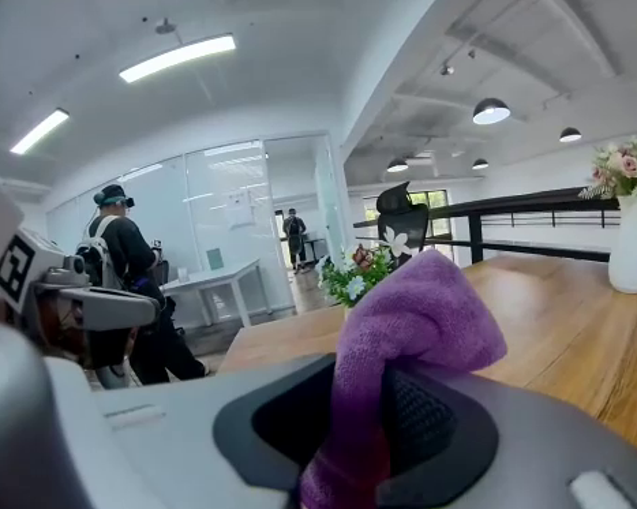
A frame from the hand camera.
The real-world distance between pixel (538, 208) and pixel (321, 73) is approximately 11.4 feet.
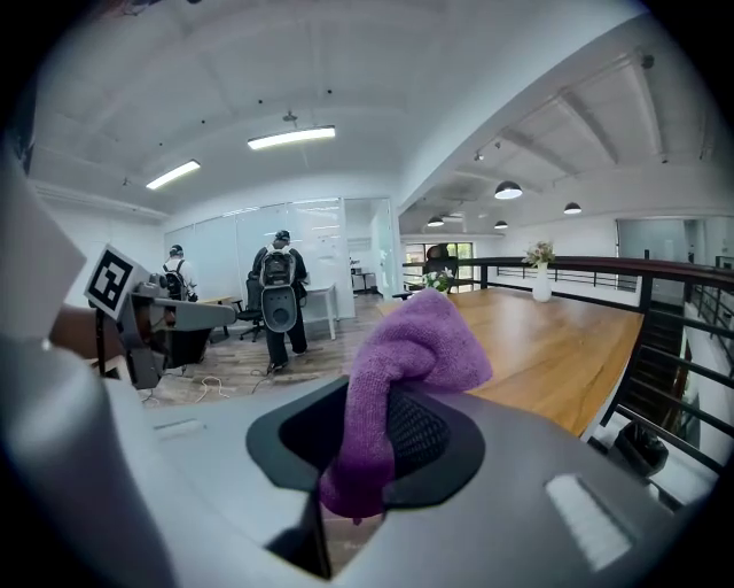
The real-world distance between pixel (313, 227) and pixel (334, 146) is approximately 5.7 feet.
